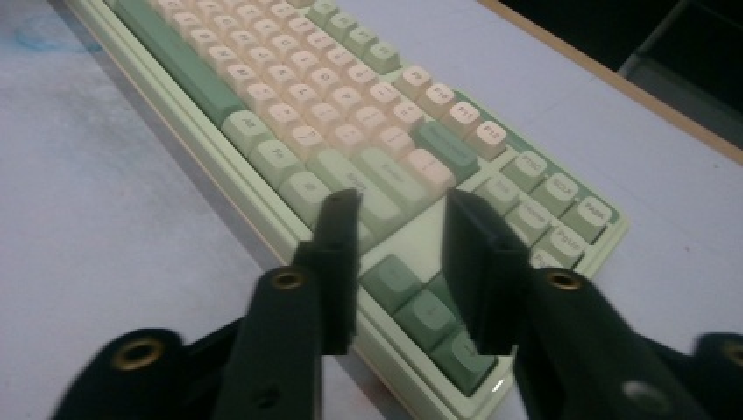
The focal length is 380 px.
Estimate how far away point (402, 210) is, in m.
0.170
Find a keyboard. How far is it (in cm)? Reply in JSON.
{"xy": [300, 109], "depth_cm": 19.7}
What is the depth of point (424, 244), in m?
0.166
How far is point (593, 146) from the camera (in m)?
0.299
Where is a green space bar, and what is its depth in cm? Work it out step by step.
Location: (197, 79)
Edges: (165, 68), (190, 46)
Size in pixels = √((190 - 165)² + (68 - 46)²) = 33 px
Physical size ≈ 1.8 cm
Distance = focal length · physical size / size in pixels = 380 · 1.8 / 33 = 20.7 cm
